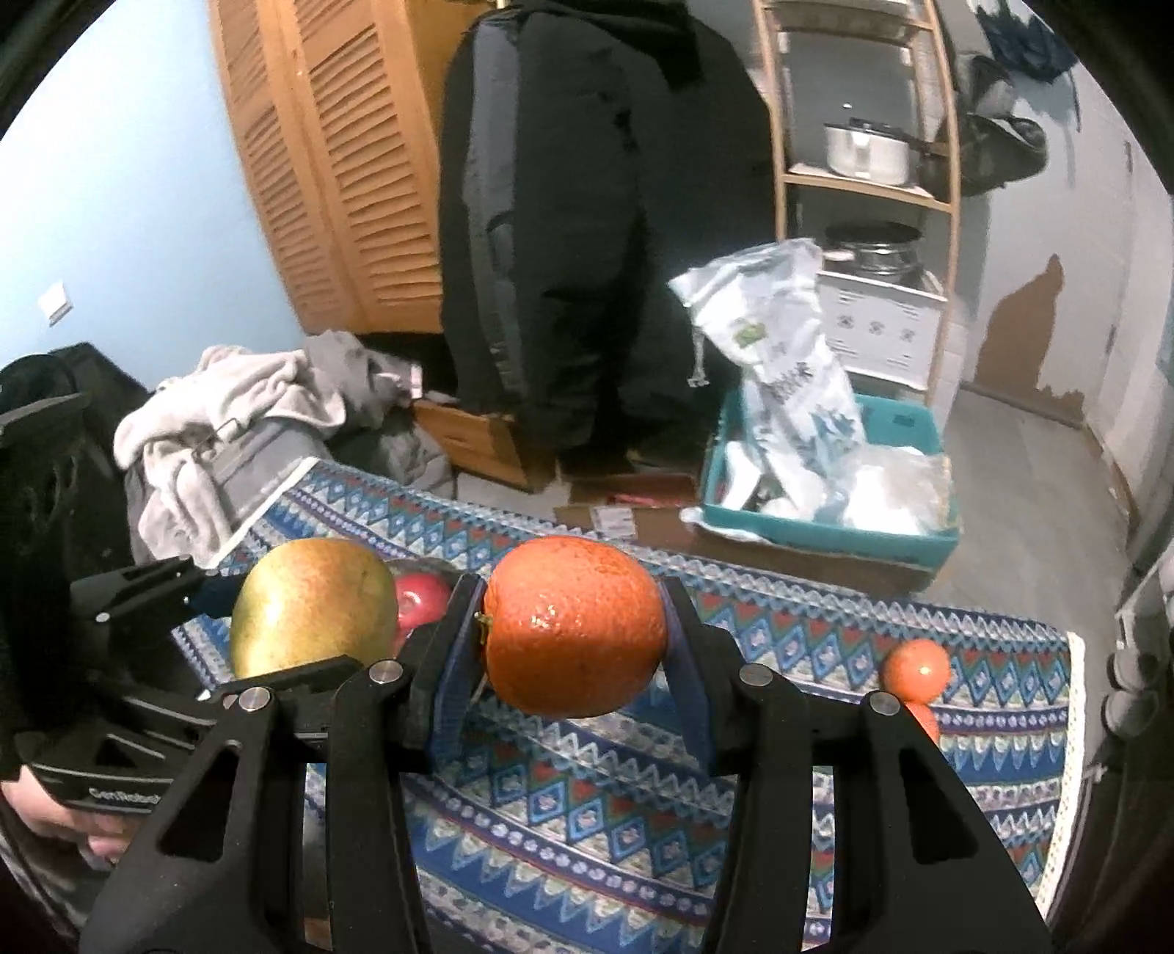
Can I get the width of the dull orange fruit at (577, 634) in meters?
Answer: 0.040
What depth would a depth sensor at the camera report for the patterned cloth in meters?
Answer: 0.272
